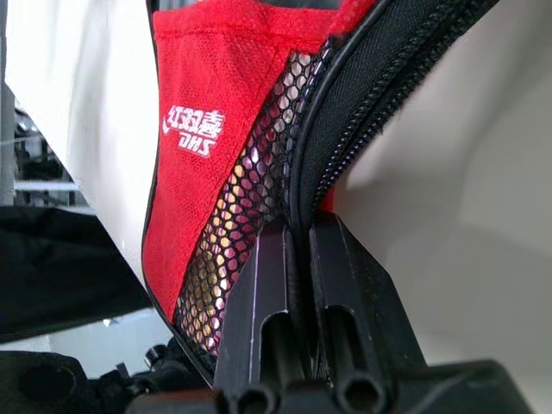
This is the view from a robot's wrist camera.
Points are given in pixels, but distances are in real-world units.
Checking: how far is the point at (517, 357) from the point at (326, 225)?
0.052 metres
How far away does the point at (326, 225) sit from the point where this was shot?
0.084 metres
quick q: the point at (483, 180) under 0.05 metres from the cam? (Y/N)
N
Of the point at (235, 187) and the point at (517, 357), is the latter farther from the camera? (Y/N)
N
